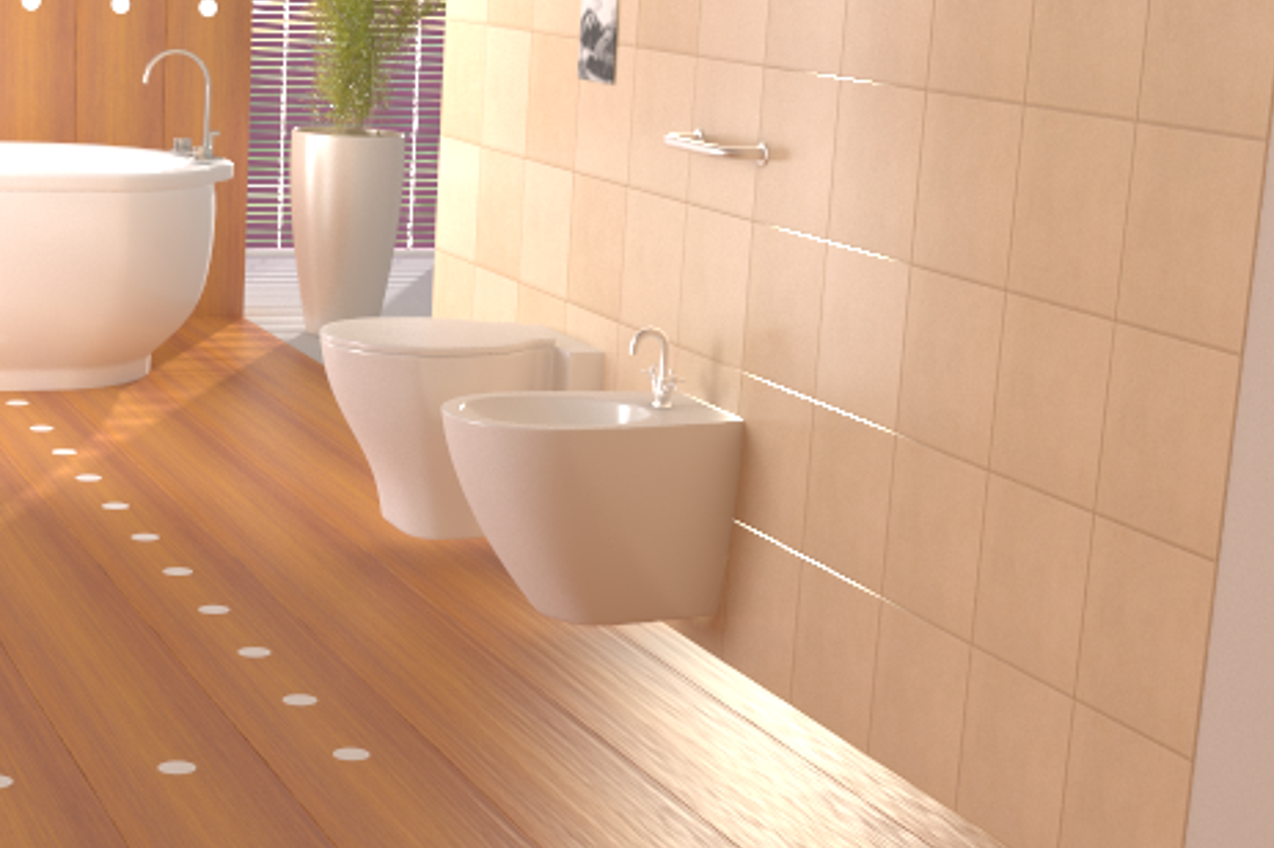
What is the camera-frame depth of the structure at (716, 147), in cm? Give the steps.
Opposite edges: (664, 135), (769, 157)
Actual span across the line of sight: about 19.0 cm
Span in the image = sqrt((769 - 664)^2 + (157 - 135)^2) = 107 px
Focal length: about 2440 px
Distance from the camera = focal length * actual span / span in the image = 2440 * 19.0 / 107 = 433.3 cm
